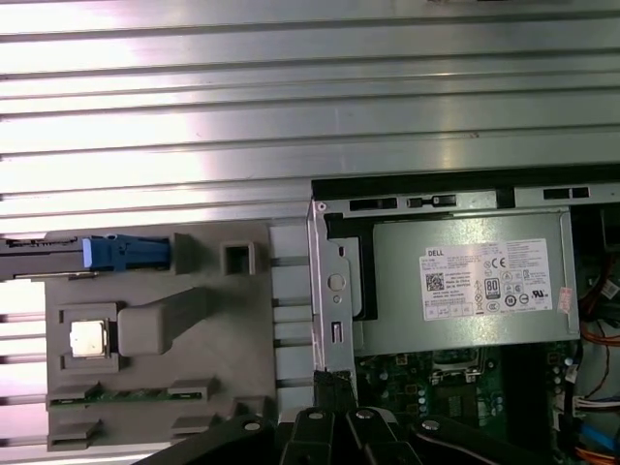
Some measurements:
Q: Would swinging the camera left bring the small silver processor chip @ [88, 339] closer to the middle of the image?
A: yes
Q: To keep a tool well away from the small silver processor chip @ [88, 339], on which side of the grey power supply should it wait, right or left in the image?
A: right
Q: Viewed in portrait after a clockwise quarter-turn, does the disk lie toward the bottom or top?
A: top
Q: Counting pixel rows from the top of the image, which of the disk or the small silver processor chip @ [88, 339] has the lower row index?
A: the disk
Q: If the image were flipped top-to-bottom, would the grey power supply lie to the left or right of the disk?
A: right
Q: For an observer way out past the disk and the small silver processor chip @ [88, 339], facing the camera, which would be the background object, the disk or the small silver processor chip @ [88, 339]?
A: the disk
